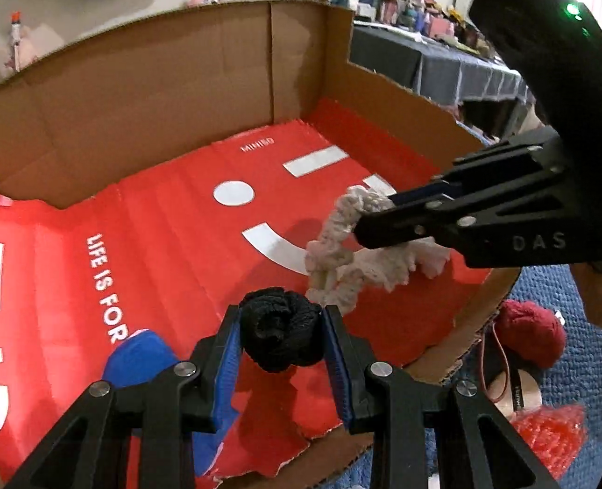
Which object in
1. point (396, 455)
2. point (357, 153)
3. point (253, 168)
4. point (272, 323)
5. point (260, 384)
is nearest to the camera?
point (396, 455)

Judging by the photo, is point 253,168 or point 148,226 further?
point 253,168

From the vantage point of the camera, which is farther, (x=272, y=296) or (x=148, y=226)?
(x=148, y=226)

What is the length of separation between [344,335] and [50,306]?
181 millimetres

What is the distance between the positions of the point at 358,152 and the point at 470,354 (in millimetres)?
206

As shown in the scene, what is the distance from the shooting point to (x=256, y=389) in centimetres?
13.1

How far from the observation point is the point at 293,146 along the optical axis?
272 mm

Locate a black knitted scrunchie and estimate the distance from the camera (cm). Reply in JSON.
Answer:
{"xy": [279, 340], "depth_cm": 10.3}

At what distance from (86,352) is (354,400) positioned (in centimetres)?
15.5

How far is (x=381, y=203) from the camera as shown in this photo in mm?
147

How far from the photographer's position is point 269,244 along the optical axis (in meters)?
0.191

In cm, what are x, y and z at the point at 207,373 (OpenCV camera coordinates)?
(-2.6, 3.7, 7.3)

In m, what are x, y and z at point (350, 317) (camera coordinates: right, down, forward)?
(0.029, 0.042, 0.163)

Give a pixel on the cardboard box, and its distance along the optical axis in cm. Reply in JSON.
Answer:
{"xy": [144, 83], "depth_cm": 17.9}

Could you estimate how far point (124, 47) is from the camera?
0.483ft

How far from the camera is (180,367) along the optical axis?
7.2 centimetres

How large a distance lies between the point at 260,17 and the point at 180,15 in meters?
0.072

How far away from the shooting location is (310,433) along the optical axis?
0.114 m

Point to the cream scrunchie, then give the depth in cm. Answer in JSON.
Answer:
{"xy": [333, 260], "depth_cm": 14.8}

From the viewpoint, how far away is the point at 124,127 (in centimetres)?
19.4

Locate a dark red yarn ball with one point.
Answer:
(527, 333)
